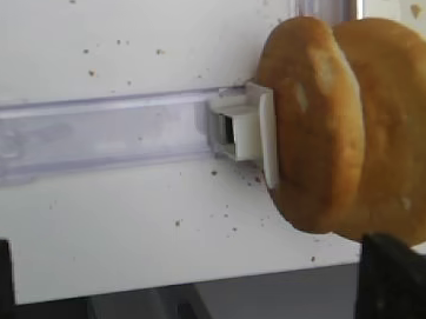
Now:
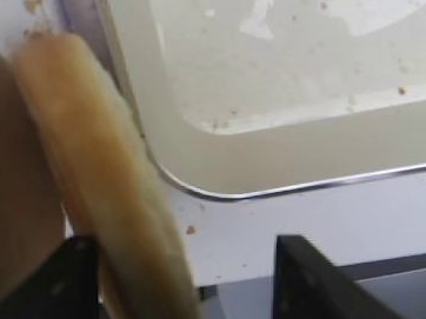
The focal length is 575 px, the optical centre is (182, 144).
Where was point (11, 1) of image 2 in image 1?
[274, 28]
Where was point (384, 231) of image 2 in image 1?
out of view
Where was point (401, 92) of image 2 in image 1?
out of view
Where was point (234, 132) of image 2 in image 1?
hidden
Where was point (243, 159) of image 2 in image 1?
hidden
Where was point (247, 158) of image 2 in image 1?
hidden
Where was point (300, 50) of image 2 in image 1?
out of view
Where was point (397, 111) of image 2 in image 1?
out of view
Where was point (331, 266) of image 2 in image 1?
on the gripper
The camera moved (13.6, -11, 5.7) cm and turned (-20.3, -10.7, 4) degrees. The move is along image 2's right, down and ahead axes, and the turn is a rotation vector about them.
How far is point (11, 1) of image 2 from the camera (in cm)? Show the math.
In image 1: (274, 28)
Lens distortion: small
With the camera's turn undone = (274, 28) rotated by (20.3, 10.7, -4) degrees = (396, -238)
Disparity in x = 396 - 11 = 385 px
Pixels from centre = 396 - 182 = 214 px
Depth = (focal length * move right - pixels from centre * move ahead) / disparity = (575 * 13.6 - 214 * 5.7) / 385 = (7820 - 1219.8) / 385 = 6600.2 / 385 = 17.1 cm
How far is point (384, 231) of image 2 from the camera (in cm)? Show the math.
In image 1: out of view, so can't triangulate
Depth ≈ 22.0 cm
